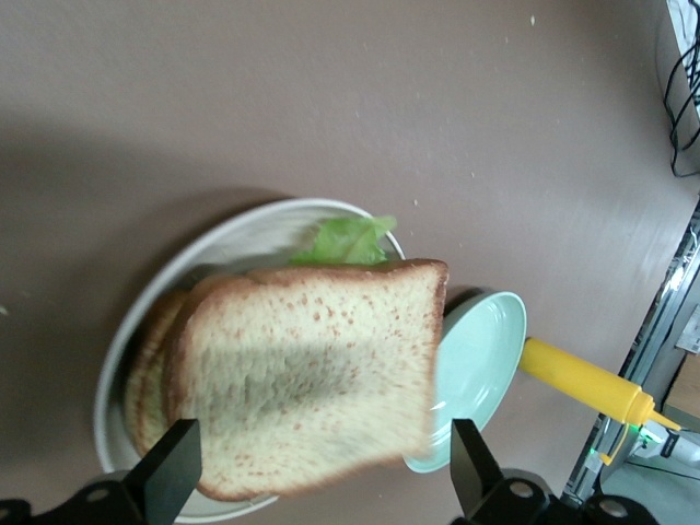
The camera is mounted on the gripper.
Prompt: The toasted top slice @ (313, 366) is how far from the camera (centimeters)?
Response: 20.2 cm

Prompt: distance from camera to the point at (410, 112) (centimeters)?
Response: 27.8 cm

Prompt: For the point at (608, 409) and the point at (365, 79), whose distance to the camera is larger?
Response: the point at (608, 409)

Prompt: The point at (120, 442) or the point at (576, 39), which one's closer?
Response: the point at (120, 442)

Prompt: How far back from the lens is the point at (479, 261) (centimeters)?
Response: 41.3 cm

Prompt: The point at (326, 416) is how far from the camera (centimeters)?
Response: 21.1 cm

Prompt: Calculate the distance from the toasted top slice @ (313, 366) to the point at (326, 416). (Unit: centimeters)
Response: 2.9 cm

